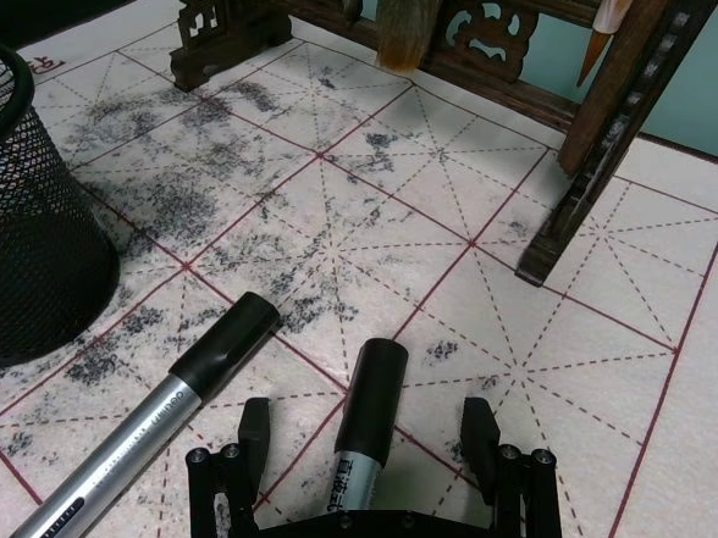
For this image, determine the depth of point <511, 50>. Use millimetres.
Roughly 218 mm.
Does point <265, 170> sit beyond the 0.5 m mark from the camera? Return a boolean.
False
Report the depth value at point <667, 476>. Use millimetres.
Roughly 177 mm.
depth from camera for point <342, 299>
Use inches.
Roughly 8.7 in.
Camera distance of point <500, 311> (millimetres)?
Roughly 219 mm.
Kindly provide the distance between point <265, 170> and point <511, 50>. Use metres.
Roughly 0.140 m.
